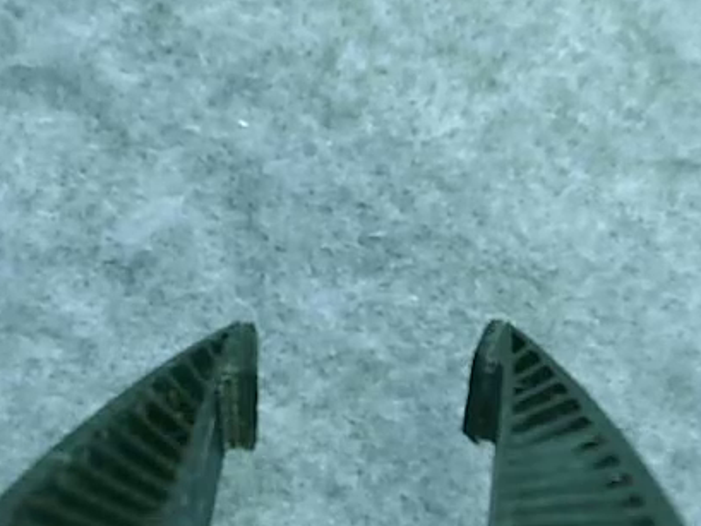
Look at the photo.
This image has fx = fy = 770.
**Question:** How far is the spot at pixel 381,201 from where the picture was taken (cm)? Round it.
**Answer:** 14 centimeters.

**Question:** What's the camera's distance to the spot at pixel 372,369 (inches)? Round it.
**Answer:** 5 inches.

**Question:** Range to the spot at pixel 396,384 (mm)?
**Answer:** 139 millimeters.

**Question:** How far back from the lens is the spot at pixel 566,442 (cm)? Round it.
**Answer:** 10 centimeters.

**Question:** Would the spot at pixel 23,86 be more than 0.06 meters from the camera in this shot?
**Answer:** Yes.

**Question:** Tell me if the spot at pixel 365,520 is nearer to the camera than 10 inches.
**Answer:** Yes.

